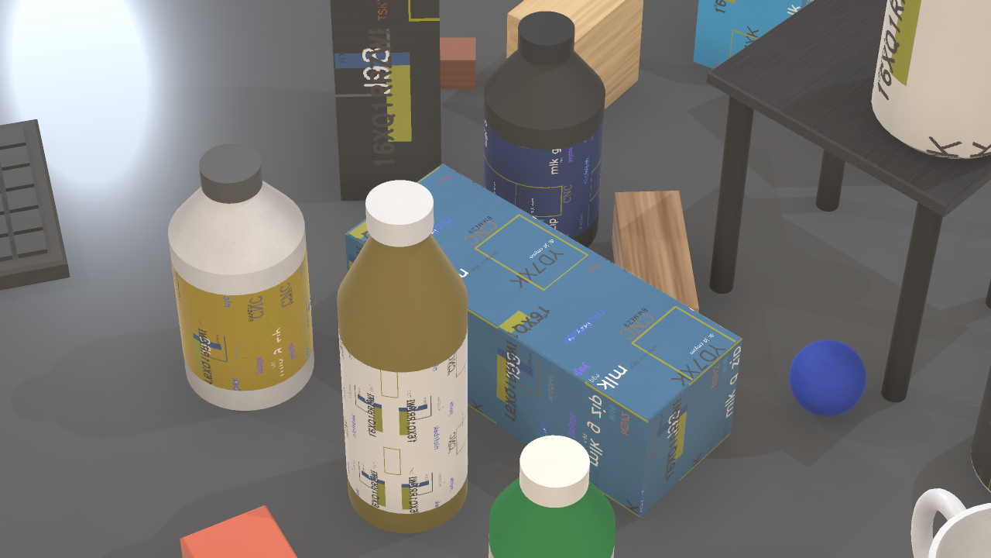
The estimated depth of the point at [905, 307] from the camera is 1073 mm.
From the lens, the ball at pixel [828, 377] is about 1084 mm away.
Seen from the camera, the box at pixel [581, 346] lies at a depth of 1046 mm.
As for the cube at pixel [457, 63] and the bottle at pixel [404, 367], the farther away is the cube.
Of the point at [602, 111] and the point at [976, 77], the one in front from the camera's view is the point at [976, 77].
The point at [576, 263] is at a depth of 1090 mm.
